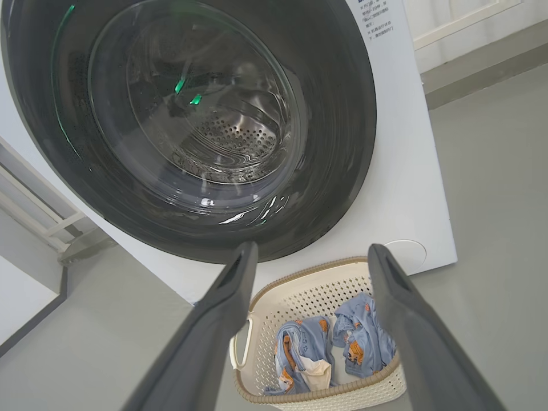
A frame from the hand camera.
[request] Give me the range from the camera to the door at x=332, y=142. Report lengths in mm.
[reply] 351
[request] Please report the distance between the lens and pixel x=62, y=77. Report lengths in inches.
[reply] 14.3
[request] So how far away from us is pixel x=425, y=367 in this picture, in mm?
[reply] 58
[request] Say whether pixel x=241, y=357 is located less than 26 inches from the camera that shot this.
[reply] Yes.
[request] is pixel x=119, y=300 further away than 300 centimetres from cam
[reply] No.
